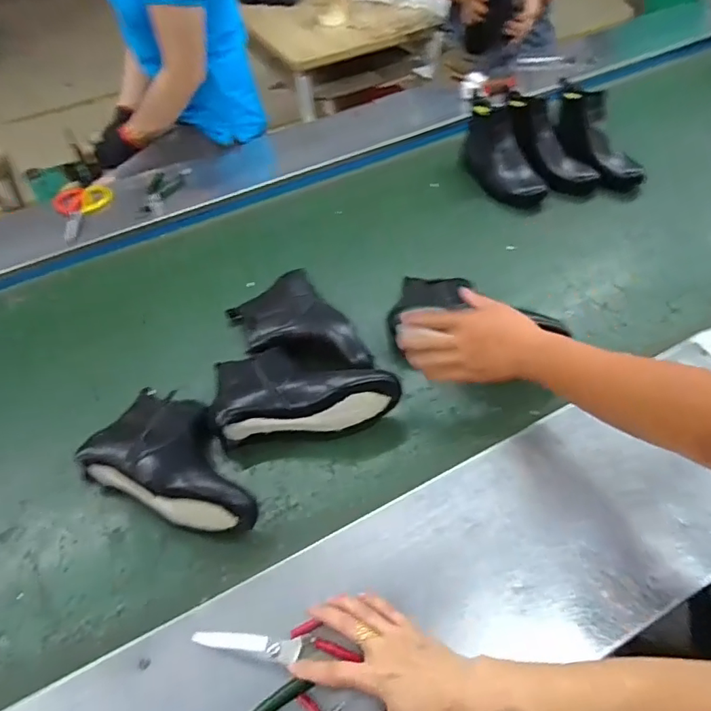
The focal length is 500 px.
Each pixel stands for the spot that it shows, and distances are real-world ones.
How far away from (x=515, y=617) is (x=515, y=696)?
0.120 metres

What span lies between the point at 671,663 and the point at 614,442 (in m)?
0.306

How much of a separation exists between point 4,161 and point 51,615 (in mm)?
1579

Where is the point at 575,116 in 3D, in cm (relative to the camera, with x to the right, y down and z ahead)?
(47.0, -51.0, 105.8)

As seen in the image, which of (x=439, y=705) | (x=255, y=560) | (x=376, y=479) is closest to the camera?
(x=439, y=705)

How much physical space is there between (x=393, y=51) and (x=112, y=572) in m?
2.017

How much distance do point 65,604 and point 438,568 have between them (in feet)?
1.379

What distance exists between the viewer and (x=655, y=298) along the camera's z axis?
786 millimetres

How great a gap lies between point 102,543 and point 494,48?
5.090 ft

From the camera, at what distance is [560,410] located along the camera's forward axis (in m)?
0.660

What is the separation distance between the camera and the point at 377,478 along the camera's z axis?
0.639 m

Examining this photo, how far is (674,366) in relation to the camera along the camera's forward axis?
1.430 feet

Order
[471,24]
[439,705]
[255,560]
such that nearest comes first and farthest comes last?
1. [439,705]
2. [255,560]
3. [471,24]

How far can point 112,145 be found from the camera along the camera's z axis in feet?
3.990

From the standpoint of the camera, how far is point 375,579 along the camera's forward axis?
52.6 centimetres

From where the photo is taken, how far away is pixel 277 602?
519 millimetres

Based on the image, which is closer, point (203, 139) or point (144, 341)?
point (144, 341)

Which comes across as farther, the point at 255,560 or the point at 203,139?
the point at 203,139

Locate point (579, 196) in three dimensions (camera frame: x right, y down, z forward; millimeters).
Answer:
(468, -332, 1035)

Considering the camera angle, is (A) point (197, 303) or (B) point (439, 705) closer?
(B) point (439, 705)

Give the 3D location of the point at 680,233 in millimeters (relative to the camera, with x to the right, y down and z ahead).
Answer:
(600, -225, 916)

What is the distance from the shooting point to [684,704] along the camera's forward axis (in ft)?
1.041

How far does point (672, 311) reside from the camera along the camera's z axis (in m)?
0.778
